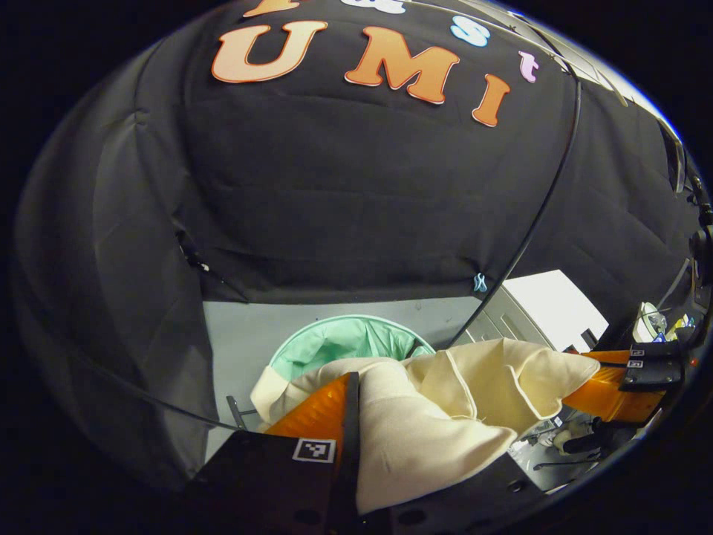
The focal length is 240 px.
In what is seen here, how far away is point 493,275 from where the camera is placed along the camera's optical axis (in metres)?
0.99

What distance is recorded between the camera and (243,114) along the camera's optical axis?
48.8 cm

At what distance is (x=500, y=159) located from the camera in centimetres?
68.2

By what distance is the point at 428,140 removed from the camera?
2.099ft

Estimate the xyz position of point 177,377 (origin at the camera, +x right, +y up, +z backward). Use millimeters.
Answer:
(-499, -341, -450)

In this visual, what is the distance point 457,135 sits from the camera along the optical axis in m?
0.63

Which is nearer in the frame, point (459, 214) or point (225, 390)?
point (225, 390)

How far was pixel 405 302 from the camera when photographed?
1.03 meters

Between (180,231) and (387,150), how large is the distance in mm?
757

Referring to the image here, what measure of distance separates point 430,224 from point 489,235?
0.964 ft

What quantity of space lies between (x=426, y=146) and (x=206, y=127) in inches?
27.41

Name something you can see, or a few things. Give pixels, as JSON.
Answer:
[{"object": "garment", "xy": [437, 416]}]

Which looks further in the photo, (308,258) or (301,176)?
(308,258)

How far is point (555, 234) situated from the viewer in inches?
29.97

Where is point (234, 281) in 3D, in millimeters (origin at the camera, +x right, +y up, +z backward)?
(-479, -60, -843)

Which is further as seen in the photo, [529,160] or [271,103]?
[529,160]

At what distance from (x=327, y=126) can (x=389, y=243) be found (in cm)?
51.0

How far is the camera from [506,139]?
2.055 feet
